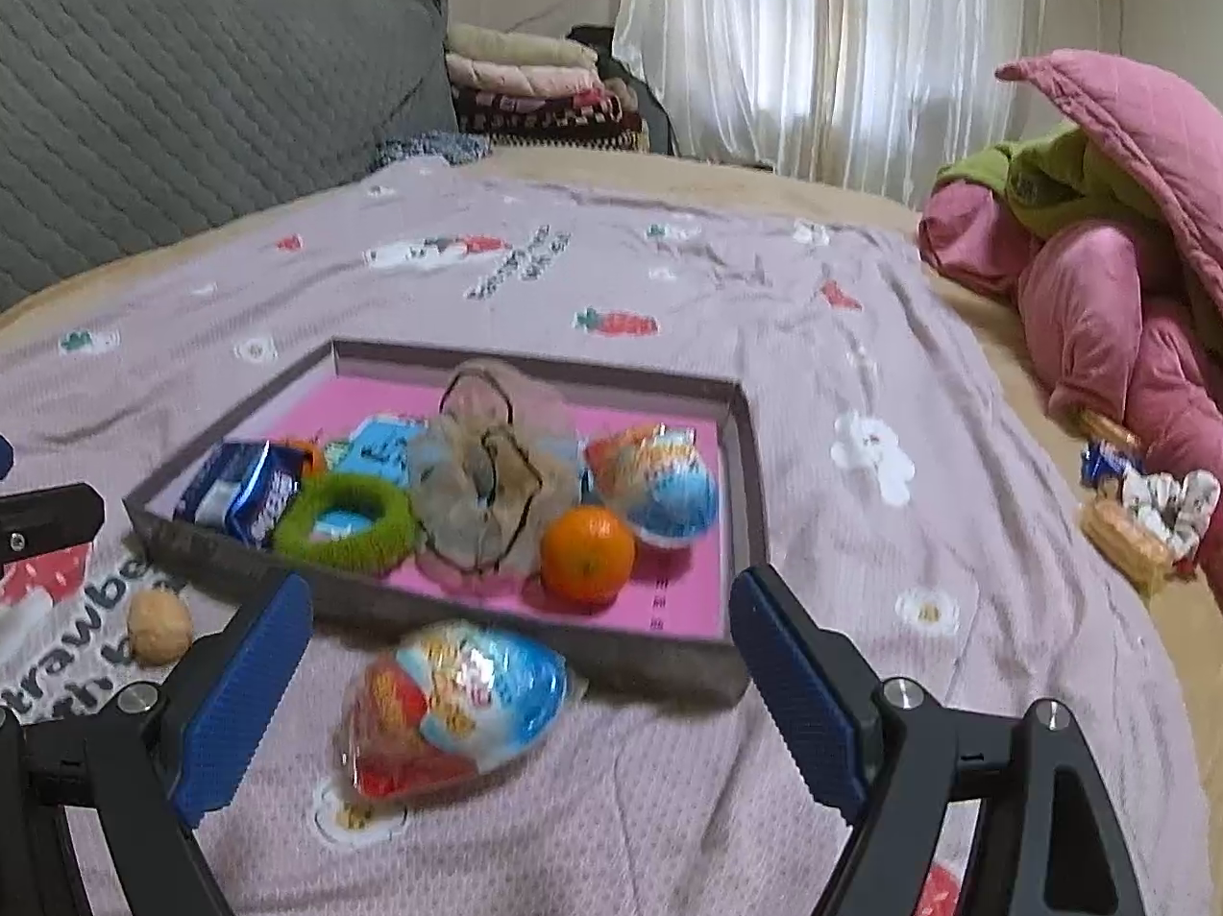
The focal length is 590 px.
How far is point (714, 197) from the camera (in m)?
1.068
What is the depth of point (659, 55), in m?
2.289
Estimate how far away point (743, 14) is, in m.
2.102
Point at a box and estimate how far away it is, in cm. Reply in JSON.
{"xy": [661, 638], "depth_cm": 18.9}
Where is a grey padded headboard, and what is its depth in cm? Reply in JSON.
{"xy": [175, 127], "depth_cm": 78.7}
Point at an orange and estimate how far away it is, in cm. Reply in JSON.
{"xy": [586, 547], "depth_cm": 22.8}
